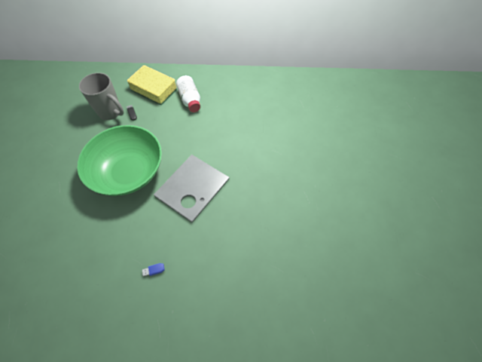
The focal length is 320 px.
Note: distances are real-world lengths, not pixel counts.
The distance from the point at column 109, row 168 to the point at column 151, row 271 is 27 cm.
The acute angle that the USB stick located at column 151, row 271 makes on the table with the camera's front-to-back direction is 75 degrees.
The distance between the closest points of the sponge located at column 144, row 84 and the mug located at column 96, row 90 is 5 cm.
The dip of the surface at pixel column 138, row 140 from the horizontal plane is 50 degrees.
